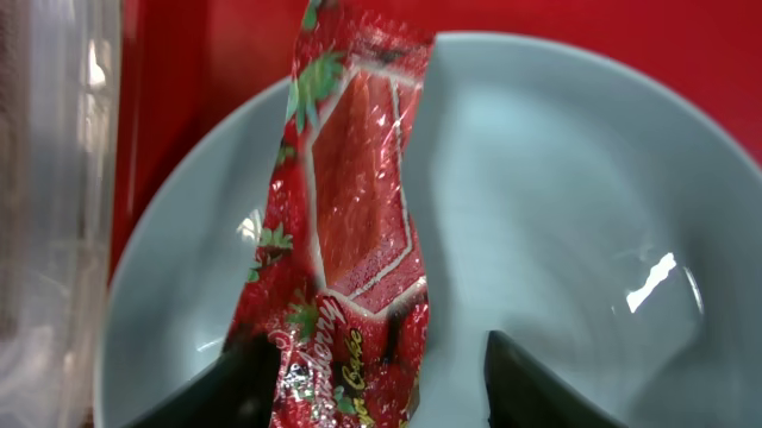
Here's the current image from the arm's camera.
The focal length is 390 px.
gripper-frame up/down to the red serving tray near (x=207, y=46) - Up 0.07 m.
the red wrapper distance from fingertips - 0.02 m.
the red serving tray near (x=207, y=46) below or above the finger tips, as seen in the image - Above.
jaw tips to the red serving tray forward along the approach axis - 0.05 m.
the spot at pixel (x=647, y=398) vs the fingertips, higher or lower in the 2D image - Lower.
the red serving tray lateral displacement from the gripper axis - Left 0.05 m.
